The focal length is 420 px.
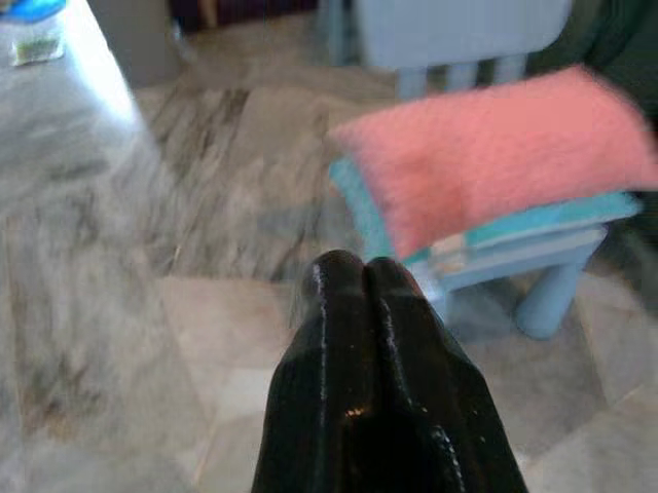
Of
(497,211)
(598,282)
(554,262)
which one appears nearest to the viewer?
(497,211)

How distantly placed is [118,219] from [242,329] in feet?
1.692

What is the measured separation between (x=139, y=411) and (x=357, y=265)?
873mm

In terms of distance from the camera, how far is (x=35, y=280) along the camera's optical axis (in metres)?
1.004

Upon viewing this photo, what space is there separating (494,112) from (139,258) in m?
0.871

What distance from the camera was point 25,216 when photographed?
3.773ft

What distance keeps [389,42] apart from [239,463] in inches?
29.90

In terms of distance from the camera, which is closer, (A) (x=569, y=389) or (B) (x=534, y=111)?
(B) (x=534, y=111)

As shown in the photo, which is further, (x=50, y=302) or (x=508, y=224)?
(x=50, y=302)

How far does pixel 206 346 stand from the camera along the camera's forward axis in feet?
2.895

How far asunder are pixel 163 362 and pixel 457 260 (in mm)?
639

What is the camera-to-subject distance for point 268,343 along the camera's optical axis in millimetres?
880

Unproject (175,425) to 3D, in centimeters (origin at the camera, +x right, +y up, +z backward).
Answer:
(-30.2, -34.4, -78.8)

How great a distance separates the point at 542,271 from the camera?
78.0 centimetres

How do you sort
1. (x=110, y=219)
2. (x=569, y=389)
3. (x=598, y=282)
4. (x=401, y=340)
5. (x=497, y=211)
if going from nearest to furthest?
(x=401, y=340)
(x=497, y=211)
(x=569, y=389)
(x=598, y=282)
(x=110, y=219)

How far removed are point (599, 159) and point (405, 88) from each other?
0.314m

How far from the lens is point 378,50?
2.124 feet

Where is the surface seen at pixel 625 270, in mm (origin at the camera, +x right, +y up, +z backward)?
(678, -59, -965)

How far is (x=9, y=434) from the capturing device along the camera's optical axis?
795 millimetres

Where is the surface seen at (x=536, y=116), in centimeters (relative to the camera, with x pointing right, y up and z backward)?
(28.6, 18.3, -58.8)

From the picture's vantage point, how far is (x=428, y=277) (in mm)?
597

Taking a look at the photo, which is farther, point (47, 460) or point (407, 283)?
point (47, 460)

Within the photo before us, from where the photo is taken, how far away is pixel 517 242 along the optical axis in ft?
2.114
